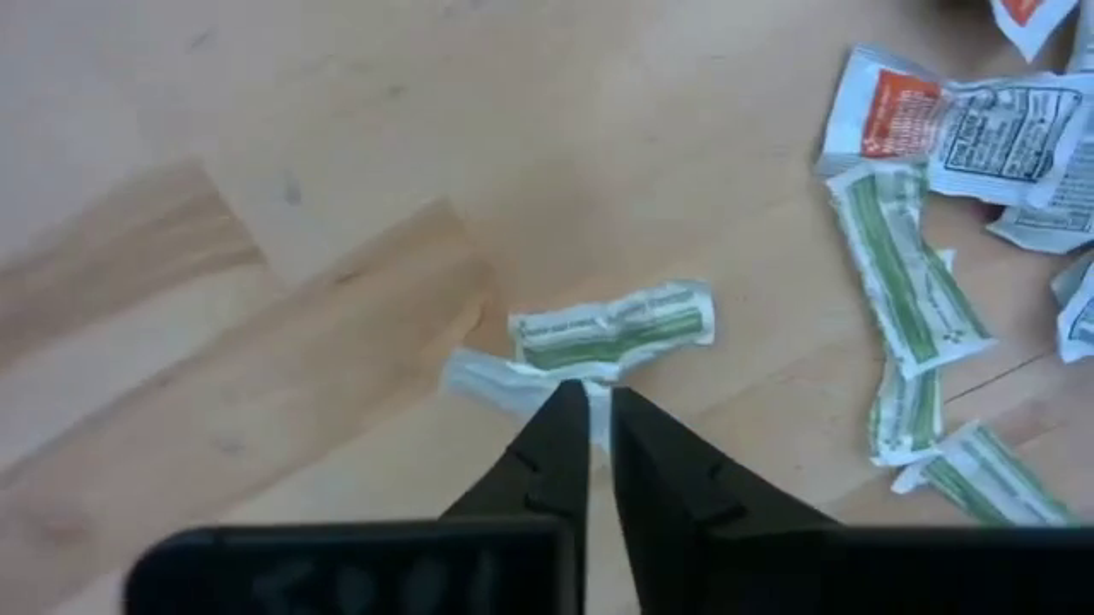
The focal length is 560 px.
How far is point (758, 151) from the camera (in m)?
0.14
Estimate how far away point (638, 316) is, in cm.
14.8
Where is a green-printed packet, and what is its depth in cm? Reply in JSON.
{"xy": [932, 327], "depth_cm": 15.0}
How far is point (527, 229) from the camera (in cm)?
14.3
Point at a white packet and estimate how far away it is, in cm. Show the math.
Pixel: (590, 340)
Edge pixels: (516, 358), (714, 316)
Span in pixels = √((714 - 516)² + (358 - 316)²) = 202 px
Real span ≈ 5.4 cm
Distance = focal length × real span / span in pixels = 560 × 5.4 / 202 = 15.0 cm
